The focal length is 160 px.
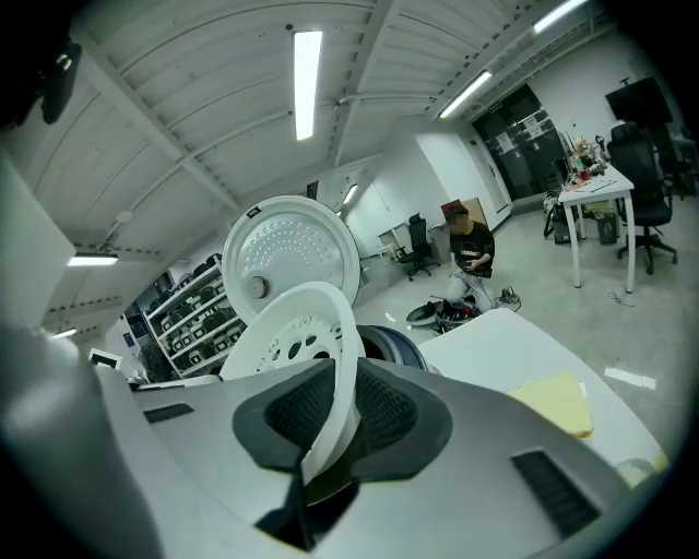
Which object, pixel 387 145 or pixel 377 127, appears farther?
pixel 387 145

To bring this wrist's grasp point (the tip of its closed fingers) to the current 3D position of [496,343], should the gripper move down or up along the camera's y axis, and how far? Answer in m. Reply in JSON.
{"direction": "down", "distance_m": 0.098}

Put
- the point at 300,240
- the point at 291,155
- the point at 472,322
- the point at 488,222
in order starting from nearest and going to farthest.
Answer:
the point at 300,240 → the point at 472,322 → the point at 291,155 → the point at 488,222

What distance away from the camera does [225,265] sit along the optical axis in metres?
0.275

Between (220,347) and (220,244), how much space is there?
6.198 feet

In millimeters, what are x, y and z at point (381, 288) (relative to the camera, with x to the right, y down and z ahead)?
(694, 240, 3289)

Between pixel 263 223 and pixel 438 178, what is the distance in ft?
10.365

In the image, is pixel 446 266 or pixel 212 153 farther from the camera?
pixel 446 266

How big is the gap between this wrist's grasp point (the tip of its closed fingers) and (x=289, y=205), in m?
0.252

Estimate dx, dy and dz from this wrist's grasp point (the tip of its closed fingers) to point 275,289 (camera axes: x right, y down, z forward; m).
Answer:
(-0.125, -0.029, 0.183)

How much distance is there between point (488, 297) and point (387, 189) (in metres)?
3.244

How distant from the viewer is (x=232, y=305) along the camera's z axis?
28.0 centimetres

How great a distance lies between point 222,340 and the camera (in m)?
2.299

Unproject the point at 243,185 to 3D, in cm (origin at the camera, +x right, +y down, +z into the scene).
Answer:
(-173.5, -153.0, 227.2)

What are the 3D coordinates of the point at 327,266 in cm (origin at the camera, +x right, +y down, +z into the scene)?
(-3.5, -1.7, 28.2)

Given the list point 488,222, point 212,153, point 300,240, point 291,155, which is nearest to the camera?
point 300,240

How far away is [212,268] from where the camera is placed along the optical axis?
2.105m

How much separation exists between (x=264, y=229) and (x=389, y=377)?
0.973 ft

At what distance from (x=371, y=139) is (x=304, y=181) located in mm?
1606

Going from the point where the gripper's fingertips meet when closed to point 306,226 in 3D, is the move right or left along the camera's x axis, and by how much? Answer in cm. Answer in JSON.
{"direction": "left", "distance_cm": 6.4}

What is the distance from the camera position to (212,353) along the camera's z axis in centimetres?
225.4

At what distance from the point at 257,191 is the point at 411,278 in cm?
325.2

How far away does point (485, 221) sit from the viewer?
240.8 centimetres

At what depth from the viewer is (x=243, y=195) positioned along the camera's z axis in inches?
100.45

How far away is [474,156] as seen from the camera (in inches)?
100.69

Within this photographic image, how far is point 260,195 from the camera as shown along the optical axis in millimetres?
2654
